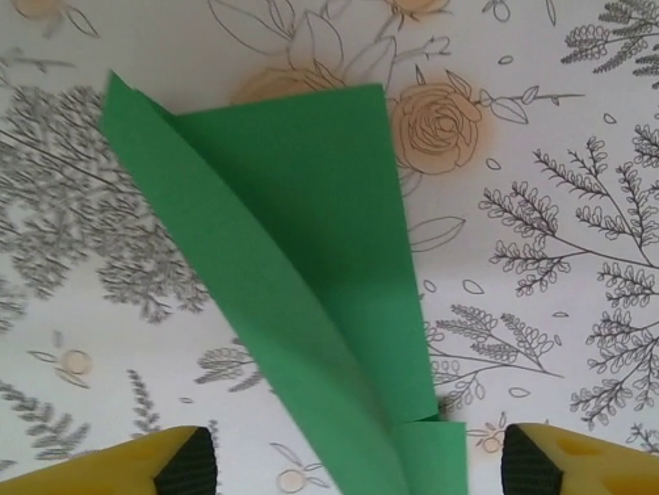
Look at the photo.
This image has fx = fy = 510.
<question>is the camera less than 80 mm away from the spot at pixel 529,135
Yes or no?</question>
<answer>No.</answer>
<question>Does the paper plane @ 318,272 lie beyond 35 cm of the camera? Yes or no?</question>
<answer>No.</answer>
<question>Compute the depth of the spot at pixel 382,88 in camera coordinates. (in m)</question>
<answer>0.146 m.</answer>
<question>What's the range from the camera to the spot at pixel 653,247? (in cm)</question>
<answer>15.3 cm.</answer>
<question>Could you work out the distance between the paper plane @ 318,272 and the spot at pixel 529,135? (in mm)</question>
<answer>74 mm.</answer>
